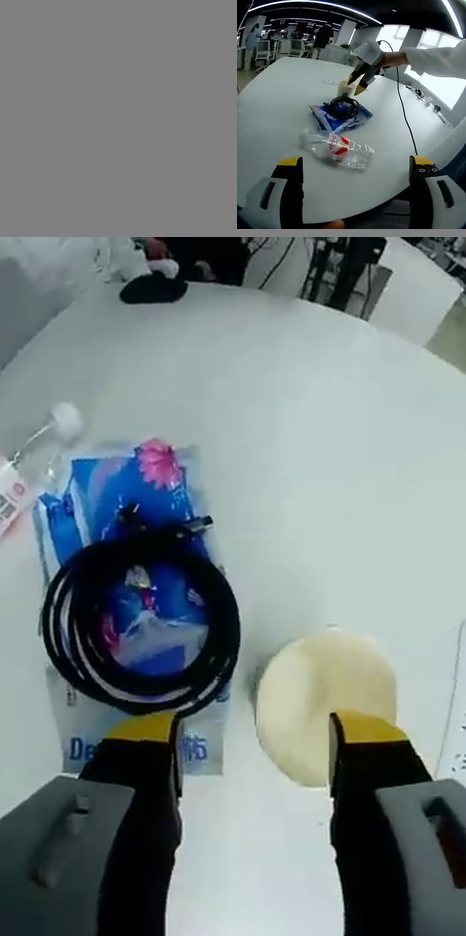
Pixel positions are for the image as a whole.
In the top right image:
How much farther off is the surface at (289, 111) than the plastic bottle @ (338, 148)? Use centimetres. Roughly is fine. -> approximately 9cm
Depth to the surface at (399, 64), please. Use centimetres. Roughly is fine. -> approximately 29cm
need distance the plastic bottle @ (338, 148) to the white desk @ (272, 105)
Use centimetres. Roughly is fine. -> approximately 29cm
Can you tell me which is farther away, the surface at (336, 137) or the white desk @ (272, 105)? -> the white desk @ (272, 105)
Between the surface at (389, 153) and the surface at (328, 149), which is nearer the lens? -> the surface at (328, 149)
Tell me the distance between the surface at (399, 123) and the surface at (328, 149). Use centimetres. Roughly is fine. -> approximately 38cm
